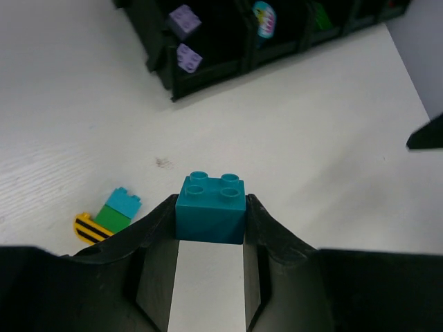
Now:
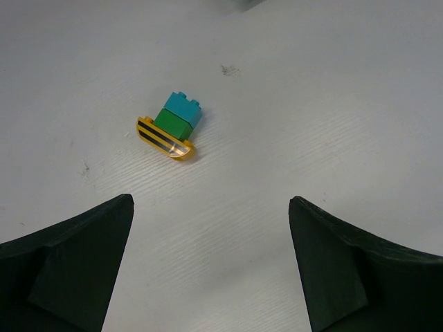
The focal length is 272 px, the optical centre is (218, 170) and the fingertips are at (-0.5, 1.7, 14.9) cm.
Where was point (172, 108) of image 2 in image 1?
[114, 204]
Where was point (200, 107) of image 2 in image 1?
[140, 202]
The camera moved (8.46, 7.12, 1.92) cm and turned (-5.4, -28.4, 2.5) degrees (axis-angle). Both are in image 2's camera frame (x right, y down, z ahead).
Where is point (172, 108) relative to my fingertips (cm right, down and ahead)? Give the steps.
Same point in image 1: (114, 204)
Lens distortion: small
Without the rotation = (114, 204) rotated by (5.4, 28.4, -2.5) degrees = (255, 178)
Disparity in x = 255 - 172 = 83 px
Pixels from centre = 255 - 218 = 37 px
Depth = (focal length * move right - pixels from centre * move ahead) / disparity = (272 * 8.46 - 37 * 1.92) / 83 = (2301.12 - 71.04) / 83 = 2230.08 / 83 = 26.9 cm
Right of the camera = (x - centre x) * depth / focal length = (172 - 218) * 26.9 / 272 = -4.5 cm
Down from the camera = (y - centre y) * depth / focal length = (108 - 170) * 26.9 / 272 = -6.1 cm
From the fingertips = (right, down, depth) - fingertips = (-4.5, -6.1, 26.9) - (-0.5, 1.7, 14.9) = (-4.0, -7.8, 12.0) cm
Between the fingers? no
